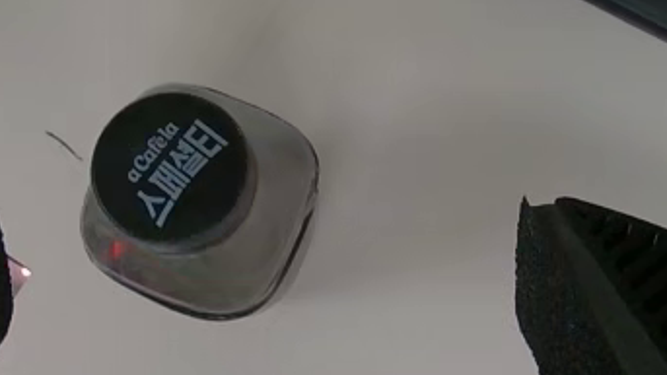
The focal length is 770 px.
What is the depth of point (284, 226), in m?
0.23
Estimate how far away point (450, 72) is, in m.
0.36
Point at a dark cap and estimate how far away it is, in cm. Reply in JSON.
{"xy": [170, 166], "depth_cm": 18.6}
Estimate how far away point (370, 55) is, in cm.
36.3
